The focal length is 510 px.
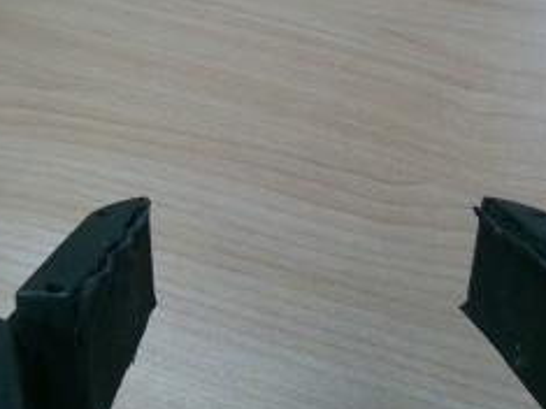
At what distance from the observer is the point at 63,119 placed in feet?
0.687

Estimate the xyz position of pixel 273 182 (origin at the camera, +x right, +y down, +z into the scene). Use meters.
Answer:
(0.000, -0.008, 0.189)

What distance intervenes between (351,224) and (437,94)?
0.082 metres

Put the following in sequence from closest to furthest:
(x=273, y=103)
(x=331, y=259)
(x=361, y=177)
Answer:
(x=331, y=259) < (x=361, y=177) < (x=273, y=103)

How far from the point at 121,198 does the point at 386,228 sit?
9.6 centimetres

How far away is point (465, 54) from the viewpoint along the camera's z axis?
0.236 m

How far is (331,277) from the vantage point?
0.164 meters

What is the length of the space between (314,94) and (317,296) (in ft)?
0.319

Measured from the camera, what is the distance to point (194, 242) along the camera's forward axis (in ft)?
0.565

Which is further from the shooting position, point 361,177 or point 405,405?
point 361,177

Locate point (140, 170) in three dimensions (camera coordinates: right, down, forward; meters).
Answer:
(-0.050, -0.013, 0.192)

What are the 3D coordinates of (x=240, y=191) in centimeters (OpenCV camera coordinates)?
(-1.2, -0.5, 18.6)

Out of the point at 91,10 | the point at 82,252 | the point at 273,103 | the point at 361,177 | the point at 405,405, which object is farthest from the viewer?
the point at 91,10

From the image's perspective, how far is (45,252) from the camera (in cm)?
17.0

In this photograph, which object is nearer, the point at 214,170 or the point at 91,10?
the point at 214,170

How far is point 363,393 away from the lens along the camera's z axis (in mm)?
142

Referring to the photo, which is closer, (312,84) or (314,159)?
(314,159)

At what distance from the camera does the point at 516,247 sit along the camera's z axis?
8.3 cm

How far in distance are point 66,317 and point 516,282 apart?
0.070 m

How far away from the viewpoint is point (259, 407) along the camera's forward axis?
13.9 centimetres

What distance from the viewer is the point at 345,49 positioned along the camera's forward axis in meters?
0.239

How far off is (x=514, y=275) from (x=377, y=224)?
0.304 feet

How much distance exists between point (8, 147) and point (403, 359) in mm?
167
